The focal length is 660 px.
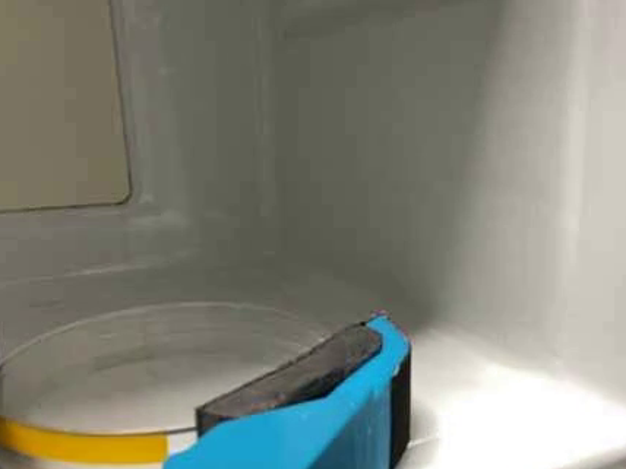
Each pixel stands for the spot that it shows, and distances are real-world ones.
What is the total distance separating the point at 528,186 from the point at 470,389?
70 millimetres

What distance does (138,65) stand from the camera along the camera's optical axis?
1.198 ft

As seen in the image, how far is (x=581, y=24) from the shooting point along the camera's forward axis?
18.5cm

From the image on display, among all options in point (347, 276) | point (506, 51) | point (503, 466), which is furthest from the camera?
point (347, 276)

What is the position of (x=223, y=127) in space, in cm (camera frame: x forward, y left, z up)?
(38.7, 5.1, 6.1)

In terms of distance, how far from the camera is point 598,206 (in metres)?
0.19

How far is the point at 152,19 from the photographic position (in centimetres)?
36.4

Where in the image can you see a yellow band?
(76, 440)

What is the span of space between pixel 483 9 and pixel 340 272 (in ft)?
0.52

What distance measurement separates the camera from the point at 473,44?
229mm

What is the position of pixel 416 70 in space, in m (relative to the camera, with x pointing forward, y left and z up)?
(0.263, -0.041, 0.065)

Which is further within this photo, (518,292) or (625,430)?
(518,292)

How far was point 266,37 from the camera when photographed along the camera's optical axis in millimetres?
383

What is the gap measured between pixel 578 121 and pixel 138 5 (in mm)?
255

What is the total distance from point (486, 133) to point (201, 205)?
20.5 cm

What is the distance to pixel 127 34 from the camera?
0.36 metres

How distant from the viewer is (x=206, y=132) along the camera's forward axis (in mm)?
384

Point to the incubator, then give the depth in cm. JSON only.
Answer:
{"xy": [515, 216], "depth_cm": 21.9}

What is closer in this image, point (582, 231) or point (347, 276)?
point (582, 231)

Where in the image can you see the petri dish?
(141, 361)
